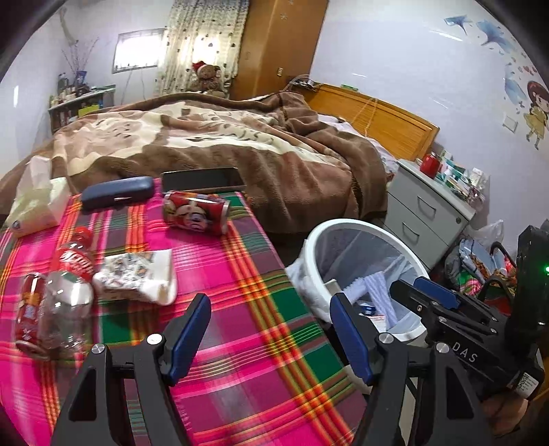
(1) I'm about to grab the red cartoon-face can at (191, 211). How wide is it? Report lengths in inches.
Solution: About 1.9 inches, judging by the image.
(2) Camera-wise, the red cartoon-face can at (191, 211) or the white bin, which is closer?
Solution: The red cartoon-face can is closer.
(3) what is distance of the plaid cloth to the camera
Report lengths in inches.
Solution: Looks like 6.4 inches.
